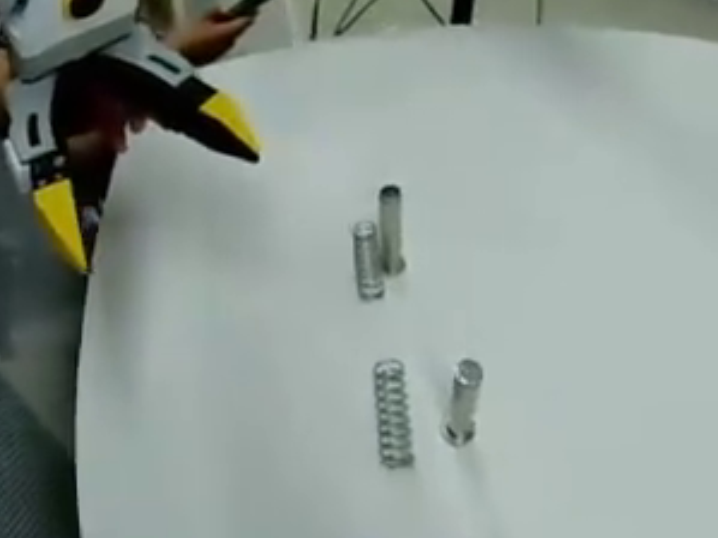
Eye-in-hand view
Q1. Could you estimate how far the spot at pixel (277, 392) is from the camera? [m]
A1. 0.258 metres

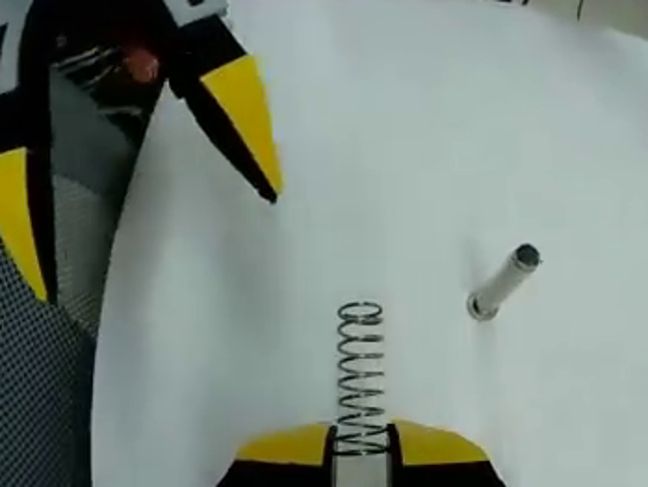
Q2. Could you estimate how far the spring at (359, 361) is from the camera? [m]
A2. 0.180 metres

